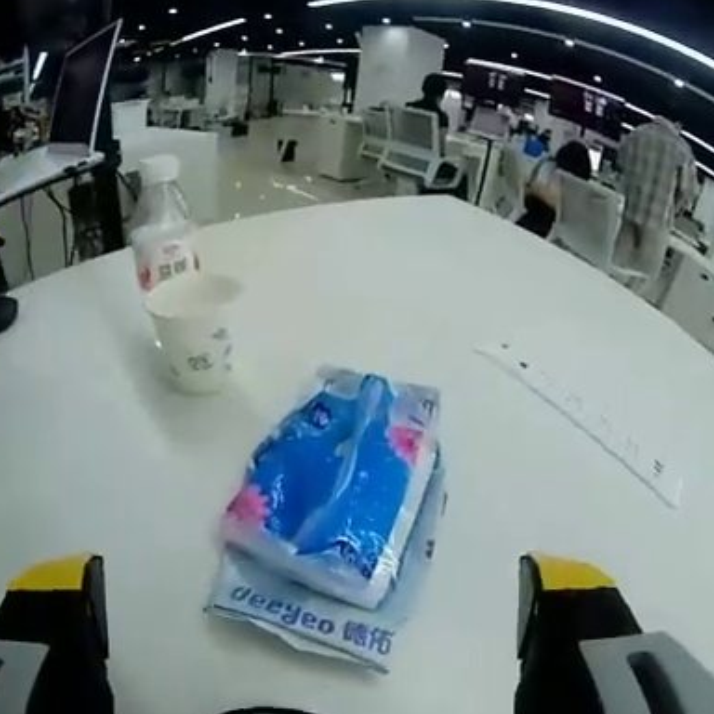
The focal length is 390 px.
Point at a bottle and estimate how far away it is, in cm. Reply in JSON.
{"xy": [160, 233], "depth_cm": 28.3}
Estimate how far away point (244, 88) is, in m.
4.371
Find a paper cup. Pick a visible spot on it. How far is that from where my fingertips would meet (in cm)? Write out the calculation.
Where the fingertips would meet: pixel (343, 553), depth: about 12.8 cm
Paper cup: pixel (188, 307), depth: about 27.1 cm
Forward = object depth - fingertip depth = 27.1 - 12.8 = 14.3 cm
Right of the fingertips: about -10.0 cm
Down from the fingertips: about -11.8 cm
Straight-line distance = sqrt(forward^2 + right^2 + down^2) = sqrt(14.3^2 + (-10.0)^2 + (-11.8)^2) = 21.1 cm
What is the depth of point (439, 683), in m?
0.168
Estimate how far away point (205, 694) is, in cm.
15.7
